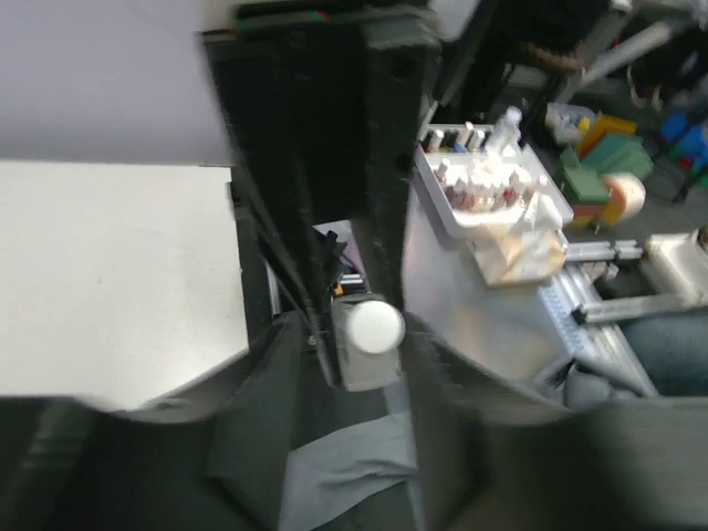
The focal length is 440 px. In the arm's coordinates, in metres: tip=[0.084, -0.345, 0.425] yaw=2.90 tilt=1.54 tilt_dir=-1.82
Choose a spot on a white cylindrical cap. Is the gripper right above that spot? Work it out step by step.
White cylindrical cap: at (374, 329)
Where the gripper would land: (342, 340)
Offset right in the image ≈ 0.004 m
Offset up in the image ≈ -0.009 m (as if seen from straight overhead; perspective puts the point's pixel above the landing spot)
Image right, in the arm's axes = (cos(yaw), sin(yaw)) = (cos(2.90), sin(2.90)) = (-0.971, 0.239)
Image up, in the arm's axes = (-sin(yaw), cos(yaw)) = (-0.239, -0.971)
Move = offset right × image right + offset up × image up = 0.004 × (-0.971, 0.239) + (-0.009) × (-0.239, -0.971) = (-0.002, 0.010) m
New position = tip + move = (0.084, -0.345) + (-0.002, 0.010) = (0.082, -0.335) m
Distance to move = √((-0.002)² + 0.010²) = 0.010 m
Lined up (within 0.02 m)? 0.010 < 0.02, so yes
